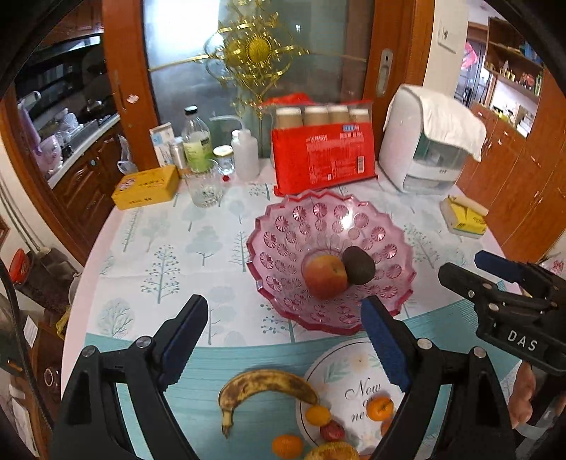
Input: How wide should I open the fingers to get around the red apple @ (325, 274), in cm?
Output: Roughly 6.6 cm.
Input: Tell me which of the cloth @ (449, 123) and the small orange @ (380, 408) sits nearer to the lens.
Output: Going with the small orange.
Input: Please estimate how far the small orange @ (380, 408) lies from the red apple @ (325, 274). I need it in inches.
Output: roughly 8.7 in
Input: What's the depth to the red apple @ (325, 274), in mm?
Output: Roughly 312 mm from the viewpoint.
